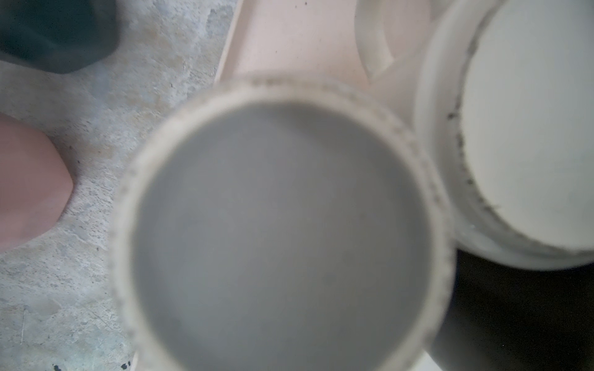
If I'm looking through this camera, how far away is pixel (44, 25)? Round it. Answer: 9 cm
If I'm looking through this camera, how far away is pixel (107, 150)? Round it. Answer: 13 cm
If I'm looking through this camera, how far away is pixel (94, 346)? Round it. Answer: 14 cm
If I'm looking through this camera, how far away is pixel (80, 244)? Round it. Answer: 14 cm
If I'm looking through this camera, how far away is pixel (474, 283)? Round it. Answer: 8 cm
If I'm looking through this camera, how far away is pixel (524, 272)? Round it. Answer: 7 cm
